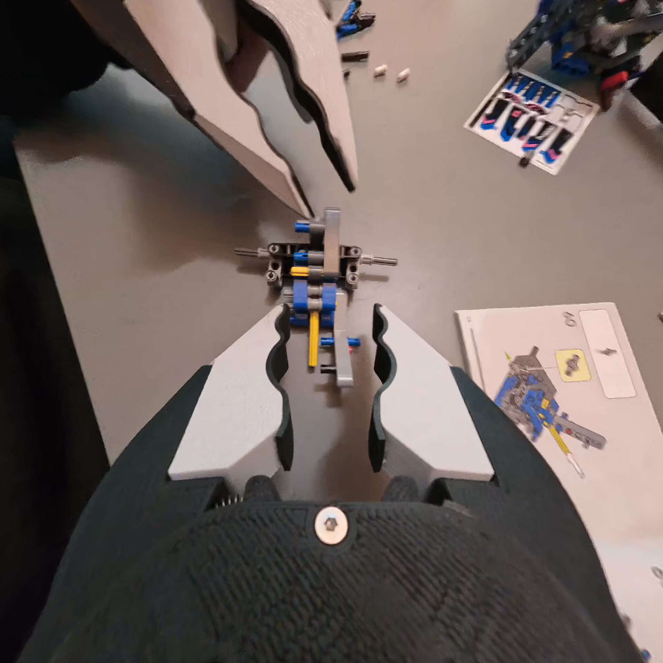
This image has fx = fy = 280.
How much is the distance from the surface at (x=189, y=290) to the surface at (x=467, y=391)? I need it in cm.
About 17.6 cm.
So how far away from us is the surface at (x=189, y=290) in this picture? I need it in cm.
I'd estimate 18.6 cm.
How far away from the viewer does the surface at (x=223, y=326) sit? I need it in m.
Roughly 0.180 m.
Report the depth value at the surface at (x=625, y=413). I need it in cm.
16.5 cm from the camera.
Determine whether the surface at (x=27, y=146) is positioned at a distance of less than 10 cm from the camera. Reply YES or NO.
NO
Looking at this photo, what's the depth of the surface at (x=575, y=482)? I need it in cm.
The camera is 15.6 cm from the surface at (x=575, y=482).
